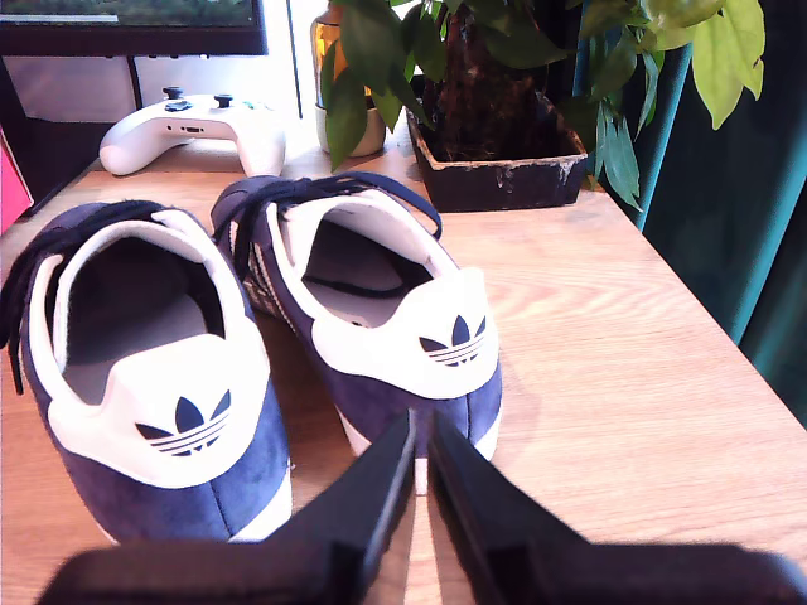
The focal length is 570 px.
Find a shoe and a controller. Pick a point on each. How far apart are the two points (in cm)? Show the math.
Shoe: pixel (189, 454), depth ≈ 17.1 cm
Controller: pixel (167, 125), depth ≈ 48.8 cm
Difference across the image ≈ 24.1 cm
Depth difference = 48.8 - 17.1 = 31.7 cm
Straight-line distance = √(difference across the image² + depth difference²) = √(24.1² + 31.7²) = 39.8 cm
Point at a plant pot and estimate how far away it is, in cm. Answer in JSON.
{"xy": [542, 182], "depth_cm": 43.6}
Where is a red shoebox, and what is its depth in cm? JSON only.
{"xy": [15, 195], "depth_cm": 39.1}
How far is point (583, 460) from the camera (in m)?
0.26
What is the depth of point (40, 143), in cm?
52.8
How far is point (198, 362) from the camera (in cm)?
17.3
